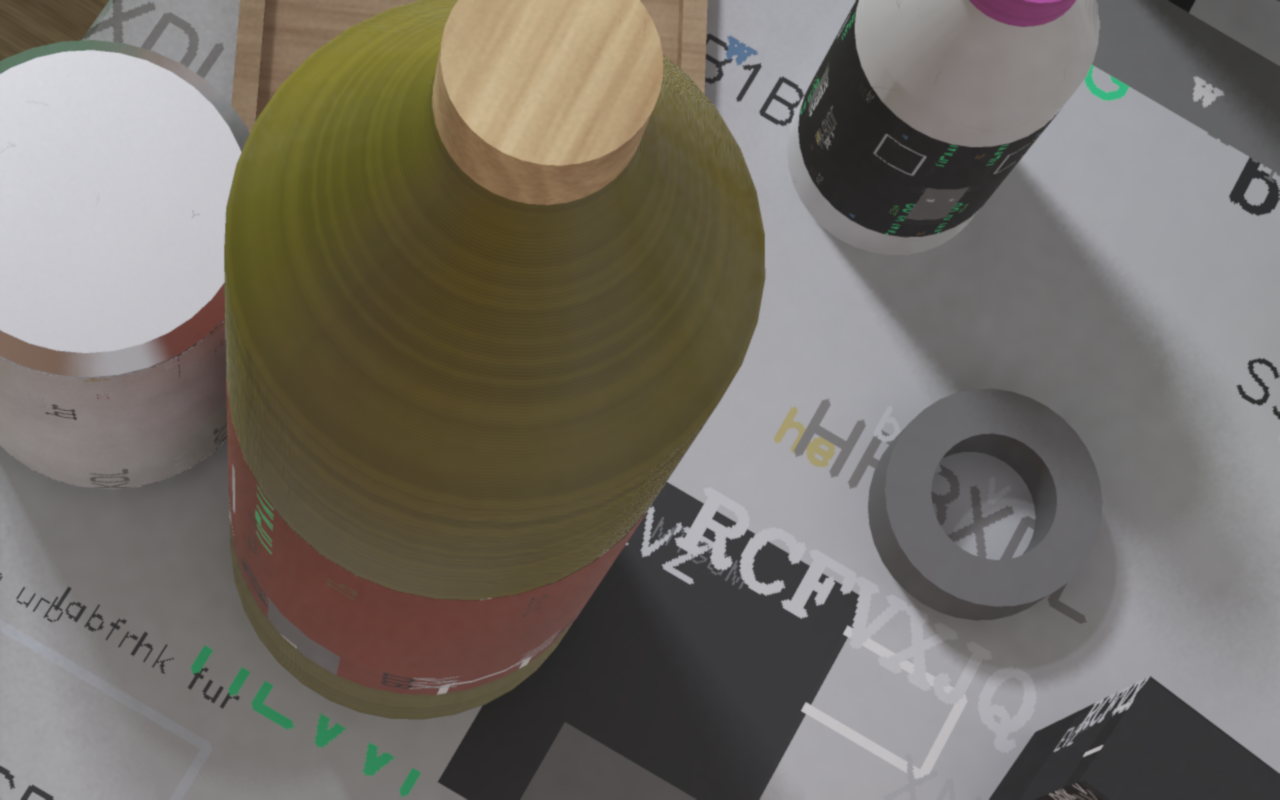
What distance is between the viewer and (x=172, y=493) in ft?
2.126

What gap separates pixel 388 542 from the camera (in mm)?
457

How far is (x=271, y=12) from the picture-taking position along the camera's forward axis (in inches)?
26.79

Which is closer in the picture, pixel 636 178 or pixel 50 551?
pixel 636 178

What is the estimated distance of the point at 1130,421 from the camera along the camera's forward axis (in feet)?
2.259

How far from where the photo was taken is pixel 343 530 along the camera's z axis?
1.523 ft

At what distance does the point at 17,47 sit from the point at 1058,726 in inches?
34.62

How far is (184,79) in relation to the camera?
1.838 feet

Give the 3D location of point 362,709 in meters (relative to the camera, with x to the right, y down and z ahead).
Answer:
(-0.066, 0.074, 0.635)

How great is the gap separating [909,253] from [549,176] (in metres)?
0.344

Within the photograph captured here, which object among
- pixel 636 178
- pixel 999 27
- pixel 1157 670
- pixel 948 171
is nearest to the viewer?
pixel 636 178

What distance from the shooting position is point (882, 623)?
2.182 feet

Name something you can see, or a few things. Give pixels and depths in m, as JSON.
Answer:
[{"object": "bottle", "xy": [470, 336], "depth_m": 0.392}]

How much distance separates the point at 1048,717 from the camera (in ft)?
2.182

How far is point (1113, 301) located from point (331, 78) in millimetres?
331

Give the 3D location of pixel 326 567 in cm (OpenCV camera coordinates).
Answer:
(-5.9, 3.1, 50.0)

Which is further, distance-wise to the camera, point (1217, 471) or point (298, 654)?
point (1217, 471)

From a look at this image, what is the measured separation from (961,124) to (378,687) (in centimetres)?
18.3
